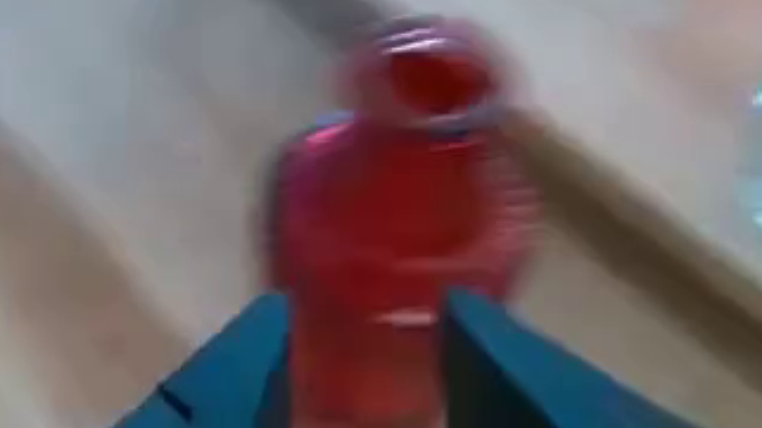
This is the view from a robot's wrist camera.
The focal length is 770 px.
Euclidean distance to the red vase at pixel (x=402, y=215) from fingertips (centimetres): 2.8
